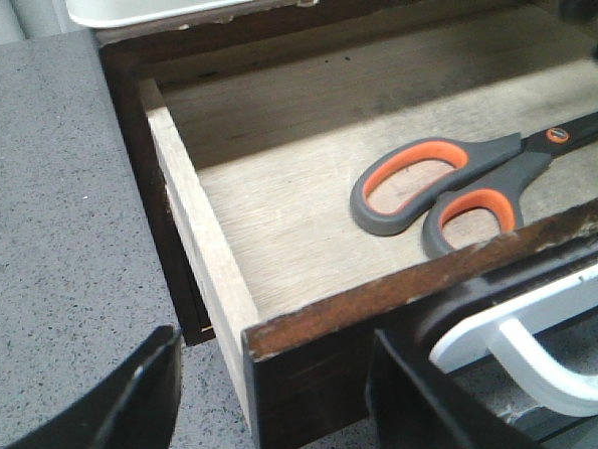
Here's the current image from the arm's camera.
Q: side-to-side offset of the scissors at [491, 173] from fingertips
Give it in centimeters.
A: 11.0 to the right
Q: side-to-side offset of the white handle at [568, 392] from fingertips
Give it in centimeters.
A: 7.7 to the right
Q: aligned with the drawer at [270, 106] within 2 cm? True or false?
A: false
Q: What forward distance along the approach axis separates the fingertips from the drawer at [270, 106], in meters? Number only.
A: 0.189
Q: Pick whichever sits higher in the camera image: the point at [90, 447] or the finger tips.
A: the finger tips
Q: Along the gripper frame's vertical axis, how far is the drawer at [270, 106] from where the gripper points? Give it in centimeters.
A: 3.4 up
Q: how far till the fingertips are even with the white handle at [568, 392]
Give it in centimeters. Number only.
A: 0.8
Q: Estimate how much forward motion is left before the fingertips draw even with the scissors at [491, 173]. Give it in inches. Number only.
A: 5.6
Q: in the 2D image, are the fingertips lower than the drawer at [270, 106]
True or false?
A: true
